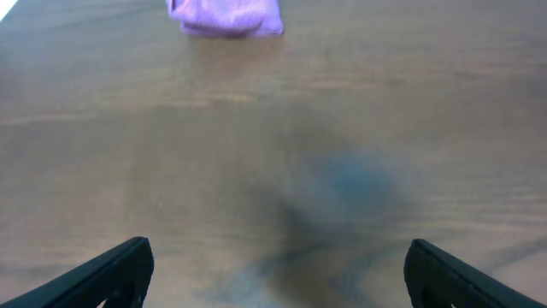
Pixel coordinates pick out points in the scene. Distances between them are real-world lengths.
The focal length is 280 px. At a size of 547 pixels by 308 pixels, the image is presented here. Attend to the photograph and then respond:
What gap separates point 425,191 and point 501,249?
7.3 cm

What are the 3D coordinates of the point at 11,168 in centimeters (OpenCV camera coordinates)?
(-33.2, 1.8, 34.5)

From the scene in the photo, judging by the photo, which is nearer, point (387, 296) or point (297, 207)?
point (387, 296)

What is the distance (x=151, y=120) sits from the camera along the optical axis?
0.357 m

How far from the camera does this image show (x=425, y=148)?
288 millimetres

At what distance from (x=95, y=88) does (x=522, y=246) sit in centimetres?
53.2

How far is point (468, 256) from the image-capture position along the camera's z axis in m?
0.232

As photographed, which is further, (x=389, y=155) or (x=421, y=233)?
(x=389, y=155)

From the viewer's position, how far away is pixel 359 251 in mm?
245

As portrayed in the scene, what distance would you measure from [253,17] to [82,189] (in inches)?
12.12

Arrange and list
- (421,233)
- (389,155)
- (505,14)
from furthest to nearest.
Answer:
(505,14) → (389,155) → (421,233)

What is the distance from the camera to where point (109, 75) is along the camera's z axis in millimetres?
415

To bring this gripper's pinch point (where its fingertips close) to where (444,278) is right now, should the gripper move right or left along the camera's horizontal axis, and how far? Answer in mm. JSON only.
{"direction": "right", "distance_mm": 46}

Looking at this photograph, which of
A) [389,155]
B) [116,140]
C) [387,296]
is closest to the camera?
[387,296]

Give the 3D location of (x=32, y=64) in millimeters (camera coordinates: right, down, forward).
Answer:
(-404, -149, 455)

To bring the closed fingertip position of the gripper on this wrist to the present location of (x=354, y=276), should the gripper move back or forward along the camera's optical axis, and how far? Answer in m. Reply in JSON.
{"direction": "forward", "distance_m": 0.140}

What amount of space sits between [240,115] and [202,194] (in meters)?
0.107

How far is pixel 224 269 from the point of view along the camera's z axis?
252 mm

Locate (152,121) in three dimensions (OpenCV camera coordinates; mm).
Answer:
(-159, -42, 356)

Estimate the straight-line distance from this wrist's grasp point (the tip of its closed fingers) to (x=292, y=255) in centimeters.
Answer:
16.7

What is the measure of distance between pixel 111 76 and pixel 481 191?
19.30 inches

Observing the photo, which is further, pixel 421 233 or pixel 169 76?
pixel 169 76

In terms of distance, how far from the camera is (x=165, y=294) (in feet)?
0.811

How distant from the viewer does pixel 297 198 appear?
27.8cm

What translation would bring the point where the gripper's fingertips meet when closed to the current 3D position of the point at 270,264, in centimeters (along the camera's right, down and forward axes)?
(-0.4, 6.5, 15.4)

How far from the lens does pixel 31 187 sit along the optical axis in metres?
0.326

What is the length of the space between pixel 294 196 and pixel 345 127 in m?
0.100
